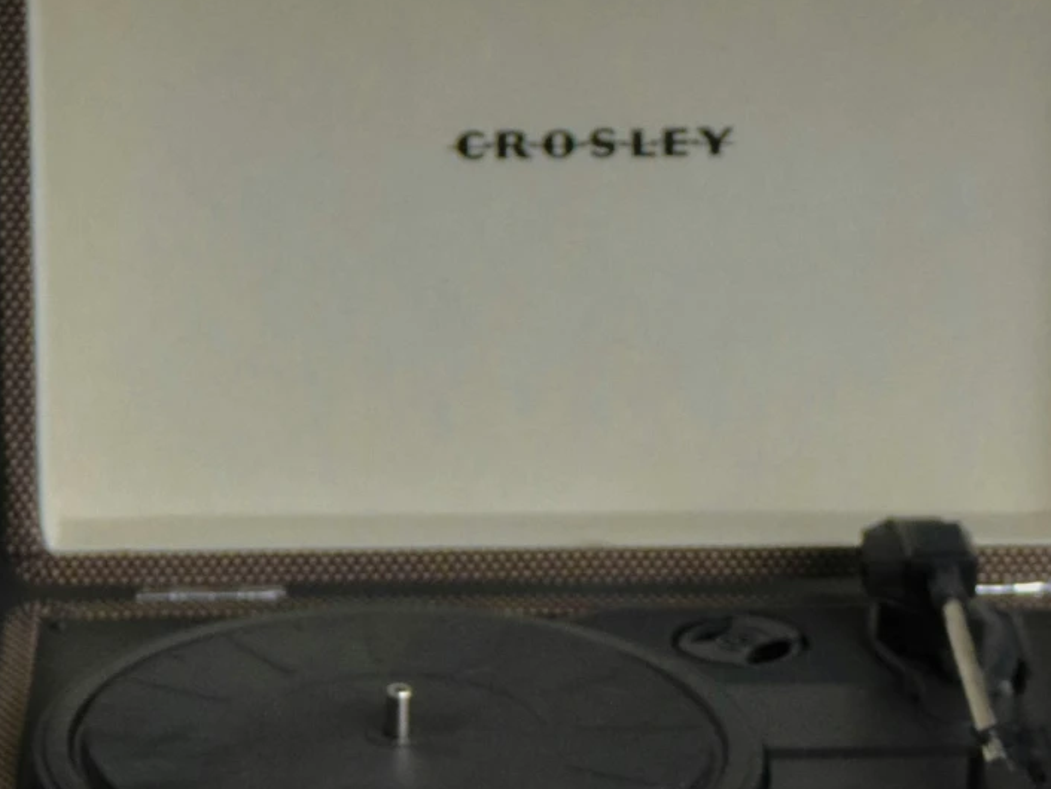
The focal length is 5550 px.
### I want to know how far the black turntable platter located at (395, 770) is from the turntable lid located at (593, 183). I need it in meters. Round it.
0.2 m

